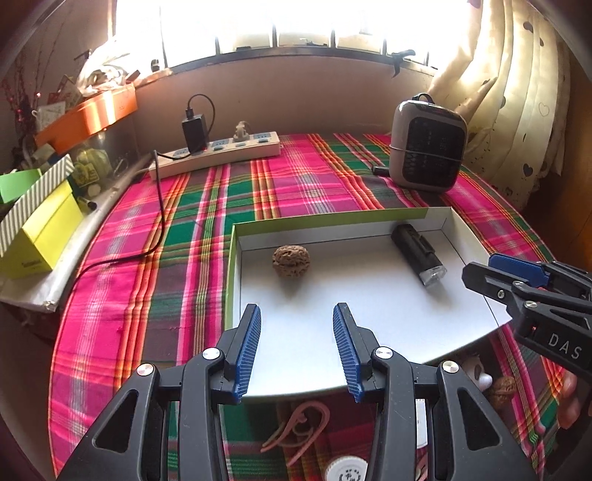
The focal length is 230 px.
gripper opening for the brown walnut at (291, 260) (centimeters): 3.2
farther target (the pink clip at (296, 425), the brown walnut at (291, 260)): brown walnut
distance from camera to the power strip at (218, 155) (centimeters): 36.2
